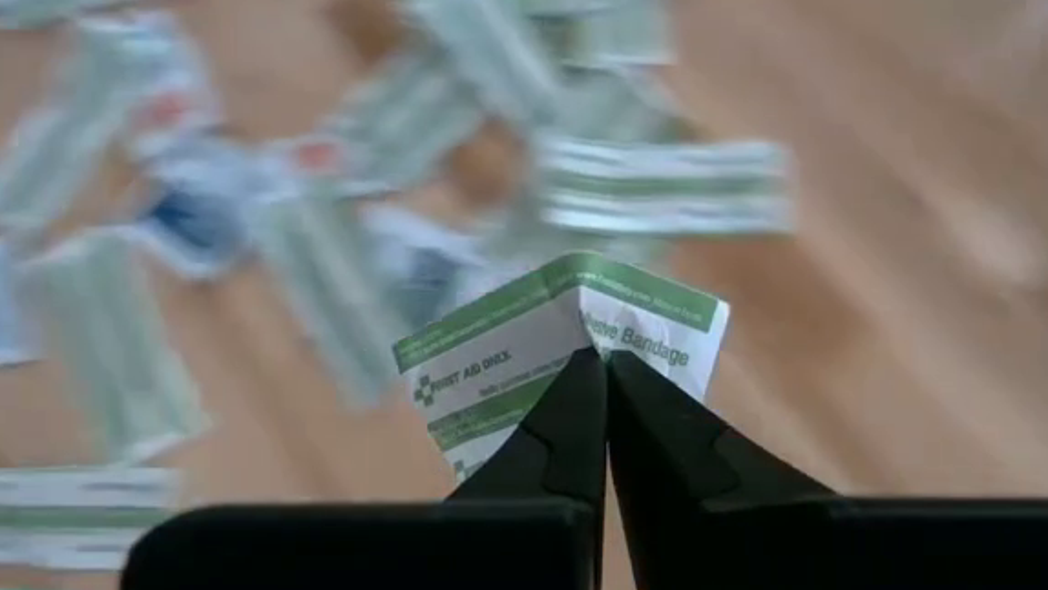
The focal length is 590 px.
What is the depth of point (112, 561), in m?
0.195
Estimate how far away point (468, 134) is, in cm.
22.1
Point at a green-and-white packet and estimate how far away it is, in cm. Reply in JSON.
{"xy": [481, 360], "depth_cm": 13.3}
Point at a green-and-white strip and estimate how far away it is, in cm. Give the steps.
Position in the image: (99, 309)
Endpoints: (68, 368), (160, 325)
Apparent span = √((160 - 68)² + (368 - 325)²) = 102 px
Physical span ≈ 3.6 cm
Depth = focal length · physical span / apparent span = 590 · 3.6 / 102 = 20.8 cm
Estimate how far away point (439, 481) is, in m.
0.195
